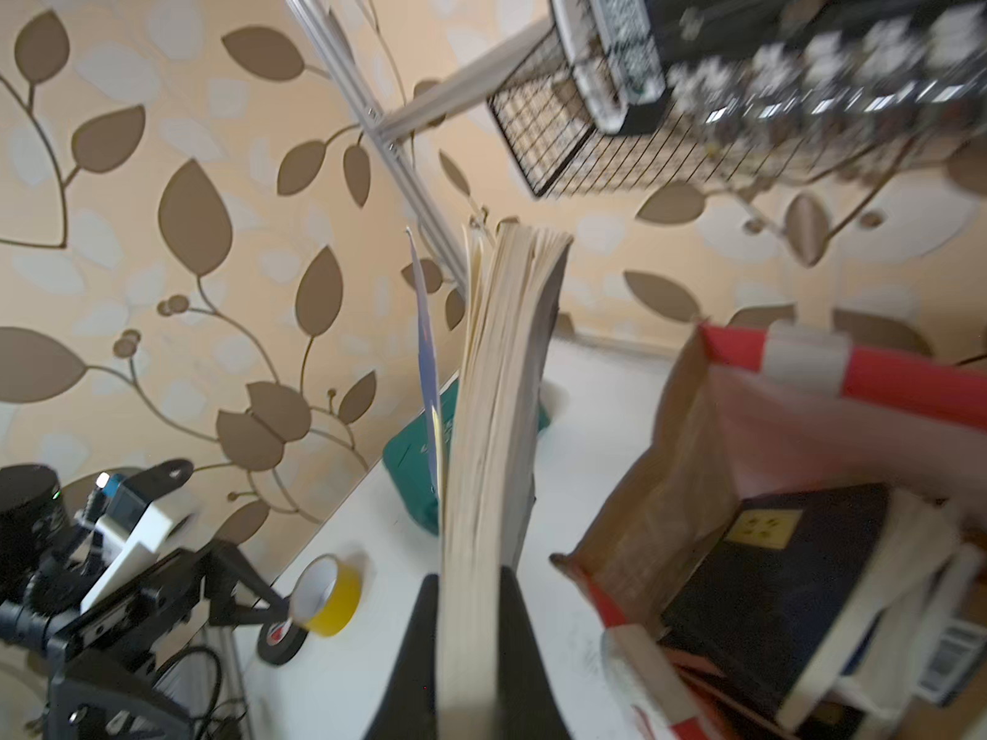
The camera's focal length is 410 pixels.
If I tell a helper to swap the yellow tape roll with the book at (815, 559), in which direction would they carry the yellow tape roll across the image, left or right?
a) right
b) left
a

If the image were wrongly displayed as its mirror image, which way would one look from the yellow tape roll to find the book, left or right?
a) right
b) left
b

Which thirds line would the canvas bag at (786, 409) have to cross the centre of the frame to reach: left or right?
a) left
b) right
a

